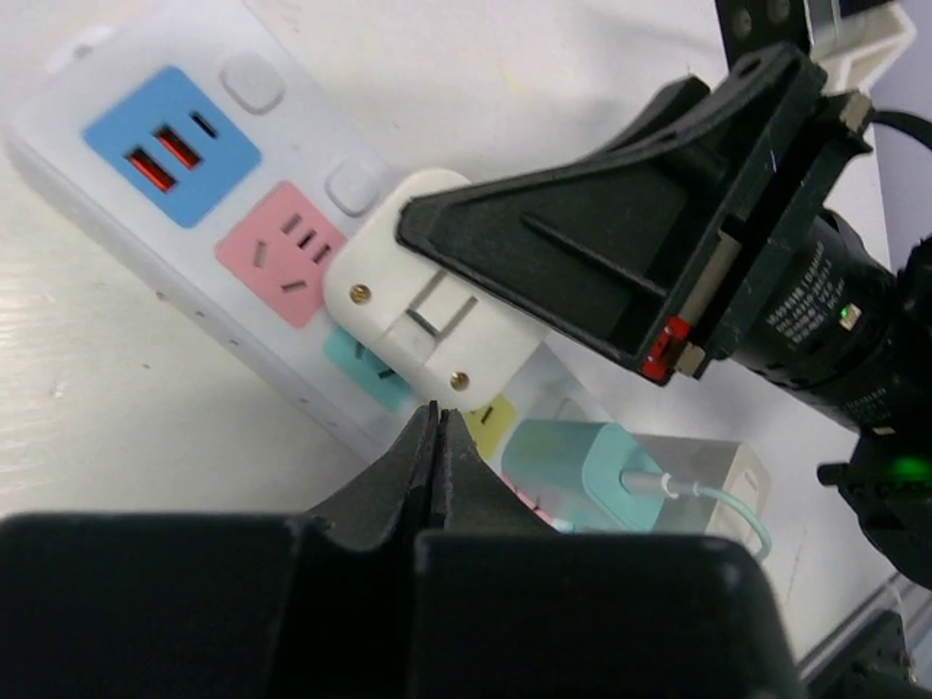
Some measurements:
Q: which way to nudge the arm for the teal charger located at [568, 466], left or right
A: Right.
